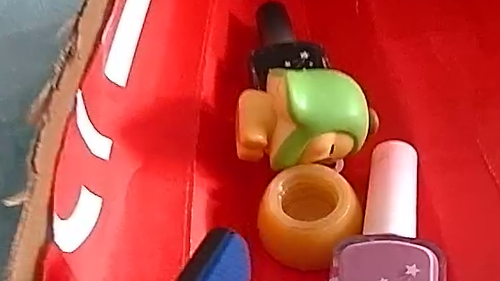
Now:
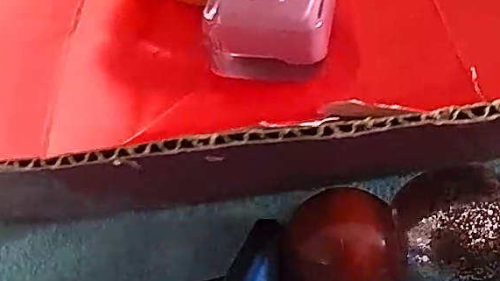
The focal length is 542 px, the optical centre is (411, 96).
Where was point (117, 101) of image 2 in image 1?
out of view
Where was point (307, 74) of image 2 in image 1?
out of view
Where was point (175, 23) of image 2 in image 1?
out of view
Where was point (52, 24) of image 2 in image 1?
out of view
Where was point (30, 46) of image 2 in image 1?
out of view
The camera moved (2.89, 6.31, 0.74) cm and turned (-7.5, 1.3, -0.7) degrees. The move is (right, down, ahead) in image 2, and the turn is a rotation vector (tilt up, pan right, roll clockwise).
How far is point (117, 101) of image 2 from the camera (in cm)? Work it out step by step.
In image 1: out of view, so can't triangulate
Estimated depth ~ 13.2 cm
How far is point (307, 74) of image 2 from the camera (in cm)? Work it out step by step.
In image 1: out of view, so can't triangulate
Estimated depth ~ 15.1 cm
